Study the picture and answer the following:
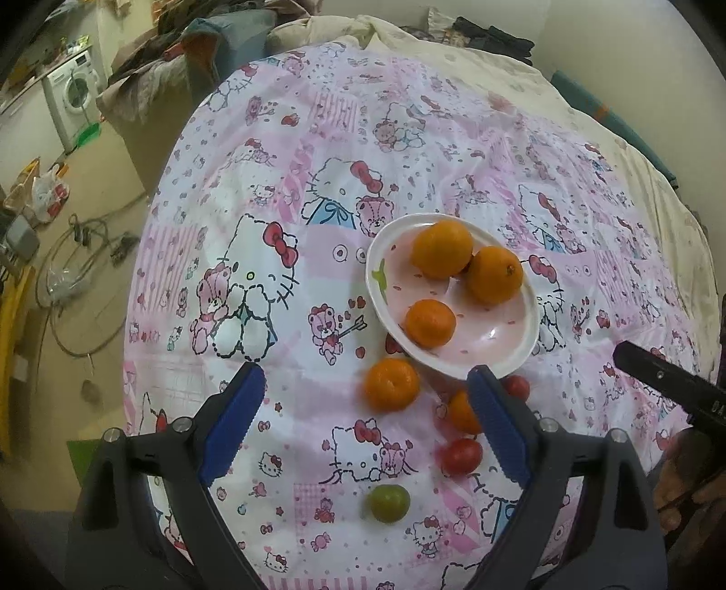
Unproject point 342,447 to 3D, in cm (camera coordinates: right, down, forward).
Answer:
(-1.6, 11.7, 18.6)

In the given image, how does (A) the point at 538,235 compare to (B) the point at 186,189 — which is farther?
(A) the point at 538,235

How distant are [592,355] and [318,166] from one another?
1.451 ft

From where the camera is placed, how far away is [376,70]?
481 millimetres

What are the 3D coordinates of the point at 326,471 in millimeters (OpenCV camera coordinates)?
(-28, 131, 172)

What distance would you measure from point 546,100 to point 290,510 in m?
1.37

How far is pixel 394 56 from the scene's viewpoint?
0.55 meters

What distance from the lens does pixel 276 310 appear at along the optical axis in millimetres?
215

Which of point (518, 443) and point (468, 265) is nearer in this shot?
point (518, 443)

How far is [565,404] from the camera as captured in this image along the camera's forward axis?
227 mm

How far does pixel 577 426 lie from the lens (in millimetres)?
210

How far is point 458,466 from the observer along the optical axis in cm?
18.1

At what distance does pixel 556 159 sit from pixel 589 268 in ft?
1.11

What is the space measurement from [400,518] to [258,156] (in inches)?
15.62

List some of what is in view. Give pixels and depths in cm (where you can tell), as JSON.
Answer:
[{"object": "washing machine", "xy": [75, 92]}, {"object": "cream quilt", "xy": [473, 63], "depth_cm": 84.4}, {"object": "small green fruit", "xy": [388, 503], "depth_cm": 15.5}]

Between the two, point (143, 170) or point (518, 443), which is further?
point (143, 170)

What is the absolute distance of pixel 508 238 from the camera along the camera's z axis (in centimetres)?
34.2

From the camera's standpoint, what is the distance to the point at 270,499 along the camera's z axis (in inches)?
5.87
